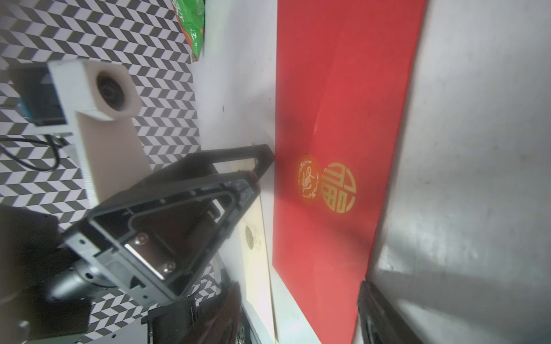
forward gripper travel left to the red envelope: 43 millimetres.
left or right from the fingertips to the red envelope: Right.
